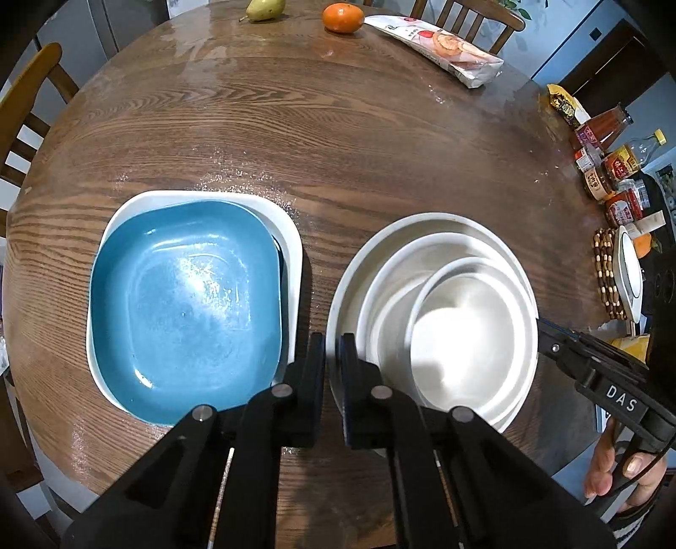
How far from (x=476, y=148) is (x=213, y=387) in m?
0.327

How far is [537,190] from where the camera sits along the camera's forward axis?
248 mm

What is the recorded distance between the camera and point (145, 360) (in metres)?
0.124

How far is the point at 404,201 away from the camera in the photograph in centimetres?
19.9

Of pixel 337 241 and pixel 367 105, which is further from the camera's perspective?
pixel 367 105

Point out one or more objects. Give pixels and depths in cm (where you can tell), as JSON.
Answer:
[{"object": "small bowl", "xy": [464, 338], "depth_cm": 12.7}, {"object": "pear", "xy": [264, 8]}, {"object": "white square plate", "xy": [292, 253], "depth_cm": 14.4}, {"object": "round wooden table", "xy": [338, 148], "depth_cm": 19.9}, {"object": "large white bowl", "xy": [342, 295], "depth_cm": 11.3}, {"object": "blue square plate", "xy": [185, 304], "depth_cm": 13.8}]

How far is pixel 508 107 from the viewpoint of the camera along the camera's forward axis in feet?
0.946

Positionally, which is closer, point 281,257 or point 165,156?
point 281,257

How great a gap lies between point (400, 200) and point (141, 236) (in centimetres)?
19.1

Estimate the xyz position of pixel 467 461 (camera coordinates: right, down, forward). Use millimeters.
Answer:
(32, 46, 46)

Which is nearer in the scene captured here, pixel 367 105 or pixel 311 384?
pixel 311 384

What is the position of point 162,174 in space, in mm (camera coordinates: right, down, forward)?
(-148, -84, 166)

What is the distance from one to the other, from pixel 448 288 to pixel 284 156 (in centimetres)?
15.7

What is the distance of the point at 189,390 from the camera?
0.416 feet

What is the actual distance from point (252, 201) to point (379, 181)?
0.343 feet

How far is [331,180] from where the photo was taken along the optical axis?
19.1cm

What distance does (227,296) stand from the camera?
144 mm

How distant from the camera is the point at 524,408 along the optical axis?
0.180 meters
